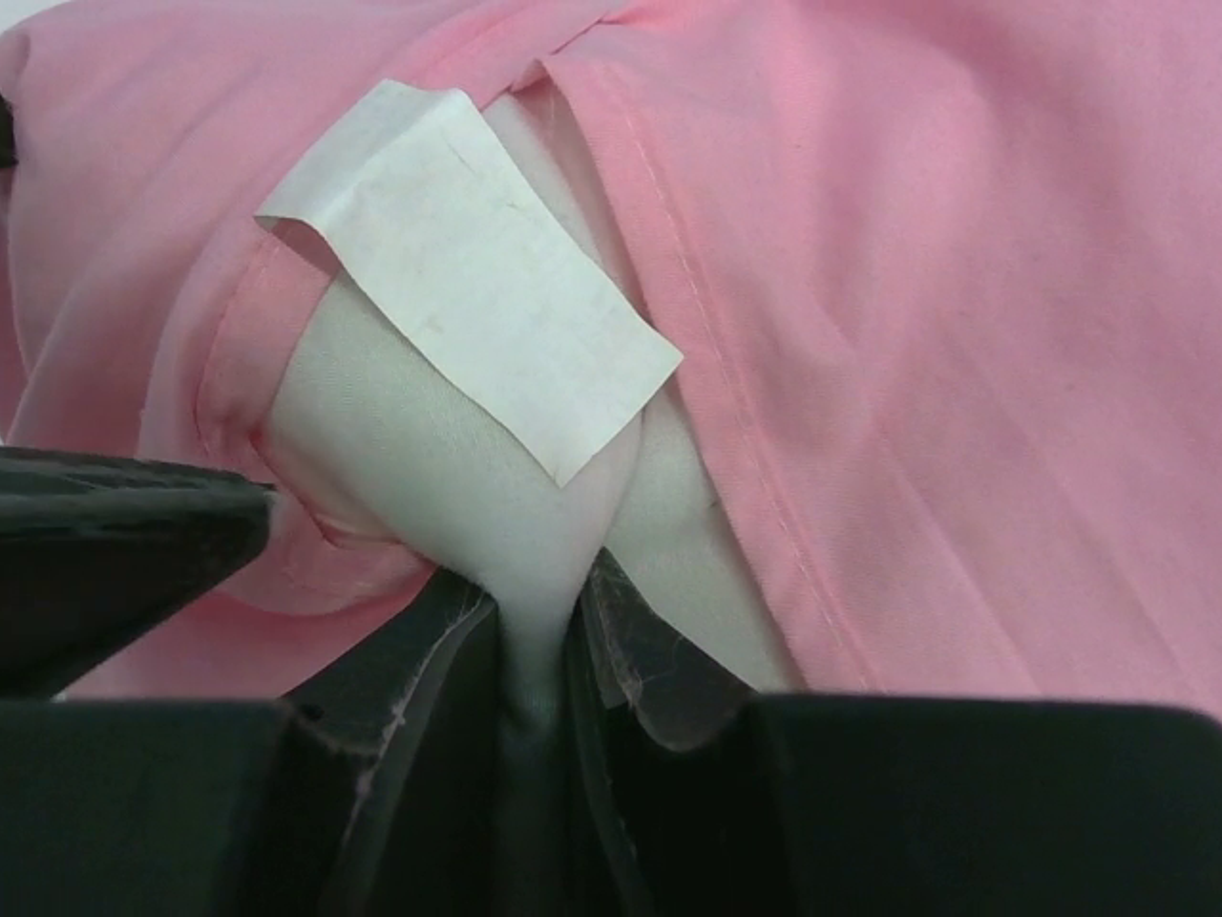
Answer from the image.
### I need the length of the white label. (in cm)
5.8 cm.

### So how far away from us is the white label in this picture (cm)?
10.9 cm.

